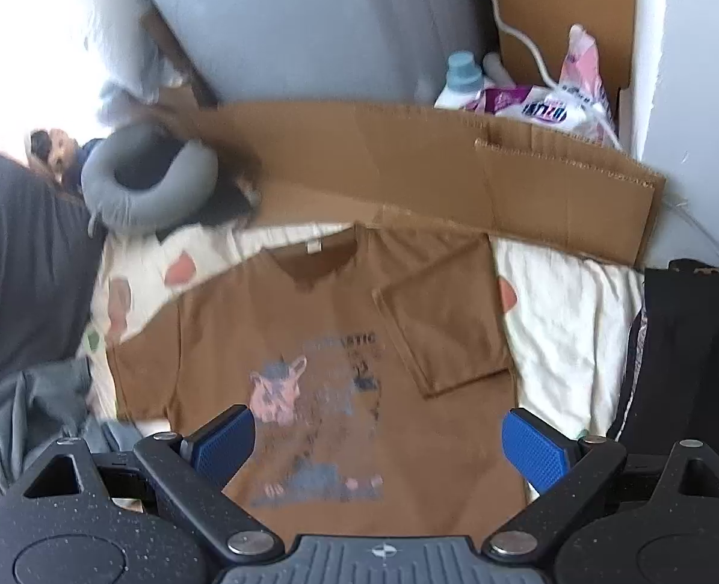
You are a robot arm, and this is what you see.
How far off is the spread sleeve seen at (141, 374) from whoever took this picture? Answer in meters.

0.77

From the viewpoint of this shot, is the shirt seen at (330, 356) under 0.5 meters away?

No

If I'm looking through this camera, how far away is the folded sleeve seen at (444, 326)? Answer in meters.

0.64

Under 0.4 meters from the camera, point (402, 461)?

No

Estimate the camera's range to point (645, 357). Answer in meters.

0.42

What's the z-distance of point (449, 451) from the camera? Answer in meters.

0.55

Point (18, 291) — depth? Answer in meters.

0.73

